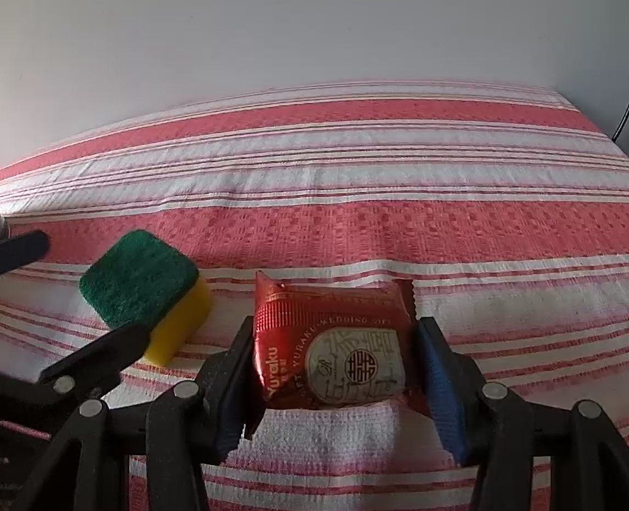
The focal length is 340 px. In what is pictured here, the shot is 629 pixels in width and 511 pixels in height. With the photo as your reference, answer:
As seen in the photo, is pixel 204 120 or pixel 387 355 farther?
pixel 204 120

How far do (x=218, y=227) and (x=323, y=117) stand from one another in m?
0.145

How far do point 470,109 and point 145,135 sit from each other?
328 mm

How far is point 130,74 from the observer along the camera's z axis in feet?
1.126

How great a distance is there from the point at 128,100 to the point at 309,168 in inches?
12.54

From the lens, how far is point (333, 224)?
0.628 feet

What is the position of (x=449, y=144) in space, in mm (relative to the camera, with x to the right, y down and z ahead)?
(103, -84, 234)

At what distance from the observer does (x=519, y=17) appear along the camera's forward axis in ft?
0.797

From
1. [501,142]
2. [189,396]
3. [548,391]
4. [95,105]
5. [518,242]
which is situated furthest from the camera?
[95,105]

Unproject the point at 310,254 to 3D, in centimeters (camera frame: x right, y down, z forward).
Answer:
(-0.2, 0.0, 17.9)

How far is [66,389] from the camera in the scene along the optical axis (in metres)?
0.075

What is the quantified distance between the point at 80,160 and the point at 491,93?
466mm

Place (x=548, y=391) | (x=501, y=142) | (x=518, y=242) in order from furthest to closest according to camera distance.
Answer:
1. (x=501, y=142)
2. (x=518, y=242)
3. (x=548, y=391)

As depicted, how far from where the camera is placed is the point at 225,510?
10.3cm

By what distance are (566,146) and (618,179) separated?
0.185ft

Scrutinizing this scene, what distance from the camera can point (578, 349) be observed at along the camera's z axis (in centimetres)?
12.1

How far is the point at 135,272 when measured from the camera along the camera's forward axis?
0.147 m

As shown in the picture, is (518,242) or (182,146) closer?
(518,242)

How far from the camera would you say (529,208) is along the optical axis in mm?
182

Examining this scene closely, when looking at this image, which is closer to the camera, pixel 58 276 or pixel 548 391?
pixel 548 391

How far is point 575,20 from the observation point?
0.725 ft

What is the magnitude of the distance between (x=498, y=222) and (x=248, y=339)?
0.157 metres

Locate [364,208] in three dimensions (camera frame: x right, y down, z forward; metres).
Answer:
(0.029, -0.027, 0.196)
